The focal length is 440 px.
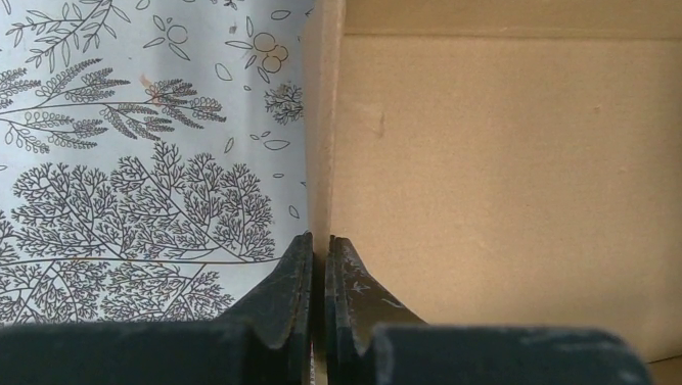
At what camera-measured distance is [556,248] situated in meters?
0.21

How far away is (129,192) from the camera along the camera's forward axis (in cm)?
18.5

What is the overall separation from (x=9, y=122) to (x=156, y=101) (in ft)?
0.19

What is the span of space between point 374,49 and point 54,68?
0.426ft

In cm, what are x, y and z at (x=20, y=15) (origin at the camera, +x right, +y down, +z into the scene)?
(-12.7, -7.0, 17.0)

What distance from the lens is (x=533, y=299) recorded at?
0.21 m

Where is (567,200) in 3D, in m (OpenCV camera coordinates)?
(0.105, 0.004, 0.204)

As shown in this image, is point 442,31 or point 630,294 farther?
point 630,294

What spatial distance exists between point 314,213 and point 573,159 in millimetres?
140

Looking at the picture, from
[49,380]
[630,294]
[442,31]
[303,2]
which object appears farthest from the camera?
[630,294]

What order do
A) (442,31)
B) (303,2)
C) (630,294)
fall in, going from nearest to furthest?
(442,31) < (303,2) < (630,294)

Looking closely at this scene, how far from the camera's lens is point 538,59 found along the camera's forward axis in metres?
0.19

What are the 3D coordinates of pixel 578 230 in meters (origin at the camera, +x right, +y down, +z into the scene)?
(0.111, 0.018, 0.207)

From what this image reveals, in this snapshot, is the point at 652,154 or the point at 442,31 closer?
the point at 442,31

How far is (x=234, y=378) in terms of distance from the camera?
0.03 metres

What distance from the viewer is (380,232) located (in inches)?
7.44

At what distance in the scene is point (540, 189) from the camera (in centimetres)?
20.0

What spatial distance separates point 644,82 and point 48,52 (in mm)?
260

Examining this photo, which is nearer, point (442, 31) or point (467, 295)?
point (442, 31)

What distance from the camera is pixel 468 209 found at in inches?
7.67

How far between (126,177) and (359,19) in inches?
4.56

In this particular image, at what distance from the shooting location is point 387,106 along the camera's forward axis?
7.10 inches

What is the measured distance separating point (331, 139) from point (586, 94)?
0.14 metres
